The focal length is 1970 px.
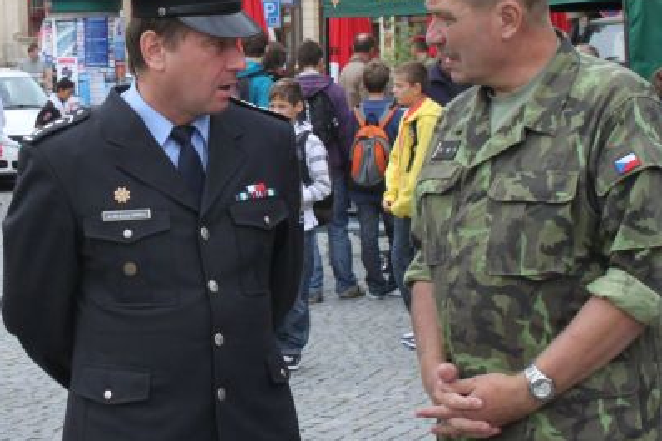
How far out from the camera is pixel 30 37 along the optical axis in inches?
1882

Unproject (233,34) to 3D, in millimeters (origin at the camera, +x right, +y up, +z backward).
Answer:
(-203, 389, -4096)

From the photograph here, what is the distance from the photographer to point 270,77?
619 inches

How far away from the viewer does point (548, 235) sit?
375 cm

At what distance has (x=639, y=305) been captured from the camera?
363cm

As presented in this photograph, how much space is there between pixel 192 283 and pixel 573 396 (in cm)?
83

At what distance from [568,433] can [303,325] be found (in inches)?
300

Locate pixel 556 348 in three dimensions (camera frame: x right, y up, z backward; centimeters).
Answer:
(42, -24, -368)

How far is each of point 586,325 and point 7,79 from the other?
89.2 ft

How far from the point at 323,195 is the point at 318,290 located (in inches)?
114

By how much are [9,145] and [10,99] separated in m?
2.22

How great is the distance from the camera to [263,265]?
13.9 feet

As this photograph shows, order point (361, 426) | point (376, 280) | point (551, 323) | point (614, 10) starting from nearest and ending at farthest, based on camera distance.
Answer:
1. point (551, 323)
2. point (361, 426)
3. point (376, 280)
4. point (614, 10)

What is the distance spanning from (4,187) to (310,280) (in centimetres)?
1491

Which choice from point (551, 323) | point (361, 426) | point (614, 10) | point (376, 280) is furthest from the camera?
point (614, 10)

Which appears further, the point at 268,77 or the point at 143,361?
the point at 268,77

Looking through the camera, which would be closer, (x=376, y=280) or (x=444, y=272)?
(x=444, y=272)

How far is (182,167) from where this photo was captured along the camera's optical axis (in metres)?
4.15

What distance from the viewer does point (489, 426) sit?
376 cm

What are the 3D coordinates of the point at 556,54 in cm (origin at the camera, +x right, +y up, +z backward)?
(45, 33, -390)

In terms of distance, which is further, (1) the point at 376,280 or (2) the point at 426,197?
(1) the point at 376,280

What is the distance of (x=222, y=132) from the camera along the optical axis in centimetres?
421

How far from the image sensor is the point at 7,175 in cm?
2823
